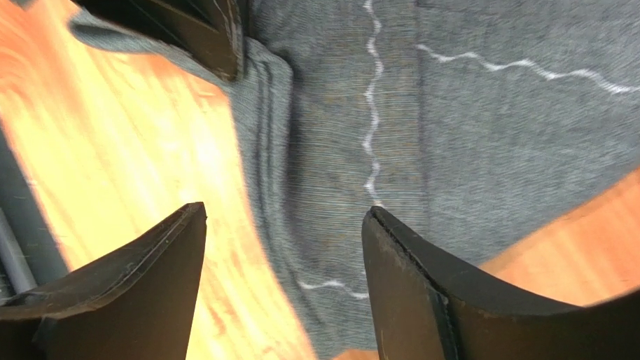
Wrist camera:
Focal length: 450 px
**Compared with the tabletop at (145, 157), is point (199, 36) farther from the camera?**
No.

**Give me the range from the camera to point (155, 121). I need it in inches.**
About 9.0 in.

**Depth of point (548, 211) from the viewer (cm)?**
About 20.9 cm.

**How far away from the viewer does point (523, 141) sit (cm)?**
About 21.1 cm.

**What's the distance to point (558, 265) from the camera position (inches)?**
About 8.2 in.

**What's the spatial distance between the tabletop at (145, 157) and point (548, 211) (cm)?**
About 19.5 cm.

